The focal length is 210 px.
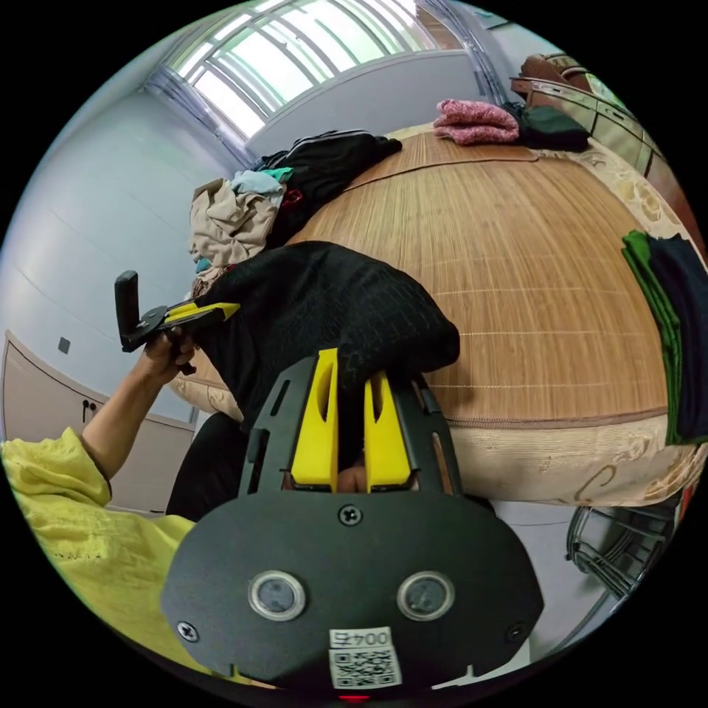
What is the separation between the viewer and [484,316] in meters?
0.240

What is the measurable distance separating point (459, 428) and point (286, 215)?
79.7 cm

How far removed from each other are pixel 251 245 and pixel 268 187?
222 millimetres

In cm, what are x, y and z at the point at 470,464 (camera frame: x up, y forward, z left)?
(-11.6, 18.9, -12.6)

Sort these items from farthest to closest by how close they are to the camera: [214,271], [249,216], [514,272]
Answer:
[214,271]
[249,216]
[514,272]

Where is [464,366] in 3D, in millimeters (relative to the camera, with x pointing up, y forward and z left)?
(-9, 230, -132)

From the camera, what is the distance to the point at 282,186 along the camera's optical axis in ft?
1.857

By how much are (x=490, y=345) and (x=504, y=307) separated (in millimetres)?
62

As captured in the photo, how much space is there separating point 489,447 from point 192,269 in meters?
2.360

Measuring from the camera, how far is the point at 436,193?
390 mm

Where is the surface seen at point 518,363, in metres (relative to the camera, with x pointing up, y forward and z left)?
(-0.005, 0.198, -0.191)

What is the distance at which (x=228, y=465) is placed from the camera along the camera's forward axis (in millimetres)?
386

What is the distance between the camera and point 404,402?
85mm

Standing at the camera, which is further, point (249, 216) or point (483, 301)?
point (249, 216)

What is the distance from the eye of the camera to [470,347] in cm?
23.5

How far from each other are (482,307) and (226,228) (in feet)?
2.788

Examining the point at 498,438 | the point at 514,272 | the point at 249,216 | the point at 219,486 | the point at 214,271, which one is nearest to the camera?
the point at 498,438

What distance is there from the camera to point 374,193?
518mm

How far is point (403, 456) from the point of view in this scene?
0.066 metres

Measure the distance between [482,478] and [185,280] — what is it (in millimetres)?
2341

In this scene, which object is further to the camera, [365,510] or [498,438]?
[498,438]

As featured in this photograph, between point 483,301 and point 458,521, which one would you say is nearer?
point 458,521

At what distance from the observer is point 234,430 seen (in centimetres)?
44.8
